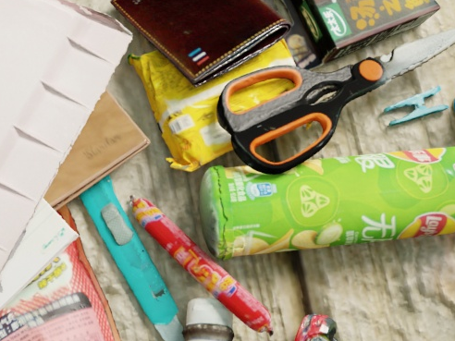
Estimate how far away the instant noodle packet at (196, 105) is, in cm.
68.0
